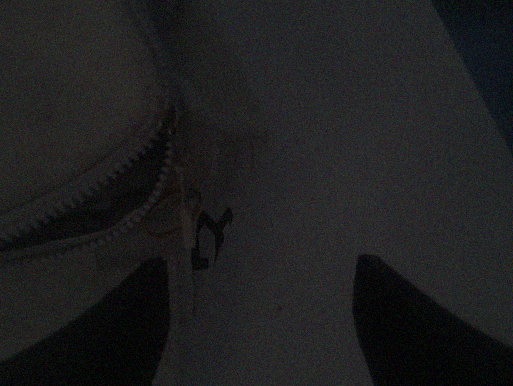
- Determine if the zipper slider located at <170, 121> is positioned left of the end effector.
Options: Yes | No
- Yes
